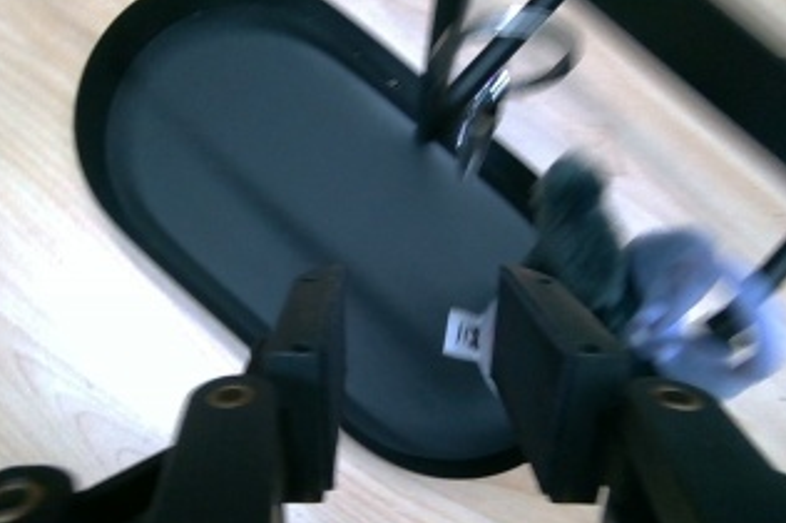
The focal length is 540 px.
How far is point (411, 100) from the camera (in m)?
0.288
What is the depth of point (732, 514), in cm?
5.1
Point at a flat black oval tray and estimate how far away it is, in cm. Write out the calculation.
Pixel: (225, 153)
Opposite edges: (233, 333), (414, 130)
Apparent span = √((414 − 233)² + (333 − 130)²) = 272 px
Physical span ≈ 14.3 cm
Distance from the camera = focal length × physical span ÷ apparent span = 540 × 14.3 ÷ 272 = 28.4 cm
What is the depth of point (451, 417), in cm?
28.0
